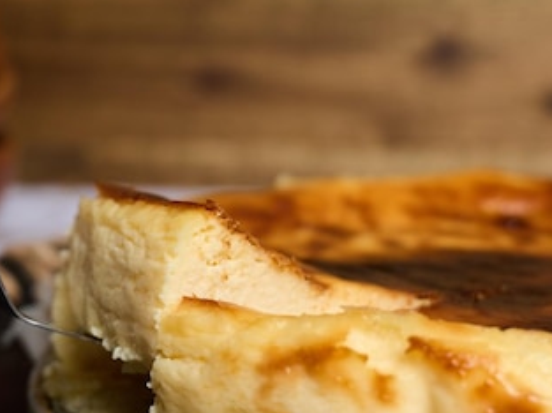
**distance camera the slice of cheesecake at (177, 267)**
Looks like 51.0 centimetres.

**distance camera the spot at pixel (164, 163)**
Looks like 109.3 centimetres.

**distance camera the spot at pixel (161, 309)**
Looks like 50.8 centimetres.

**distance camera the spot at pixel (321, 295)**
Looks like 52.6 centimetres.

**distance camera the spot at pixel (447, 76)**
Looks like 105.8 centimetres.

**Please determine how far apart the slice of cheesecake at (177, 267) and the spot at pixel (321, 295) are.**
roughly 4.3 centimetres

